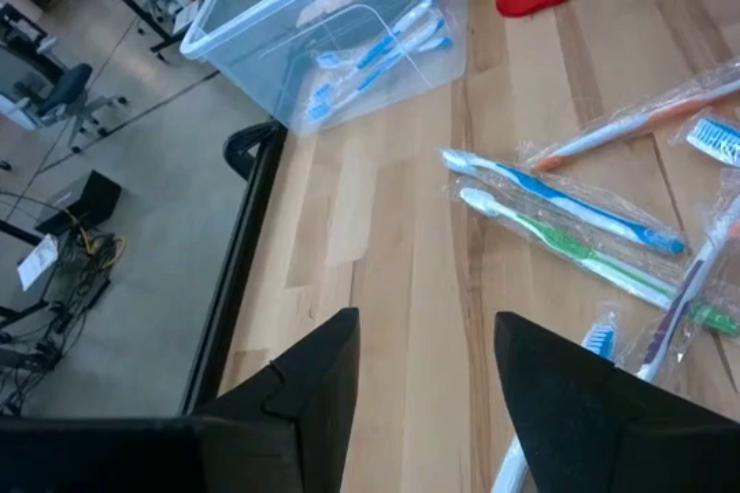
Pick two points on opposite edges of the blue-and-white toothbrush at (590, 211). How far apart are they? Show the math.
Physical size: about 18.2 cm
Edge pixels: (442, 153), (683, 248)
Size in pixels = sqrt((683 - 442)^2 + (248 - 153)^2) = 259 px
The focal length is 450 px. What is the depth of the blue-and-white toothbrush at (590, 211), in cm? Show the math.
Depth = focal length * physical size / size in pixels = 450 * 18.2 / 259 = 31.6 cm
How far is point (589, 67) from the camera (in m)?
0.344
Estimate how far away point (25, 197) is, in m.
3.542
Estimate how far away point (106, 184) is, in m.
3.049
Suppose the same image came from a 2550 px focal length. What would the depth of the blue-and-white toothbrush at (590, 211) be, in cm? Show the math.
Depth = focal length * physical size / size in pixels = 2550 * 18.2 / 259 = 179.2 cm
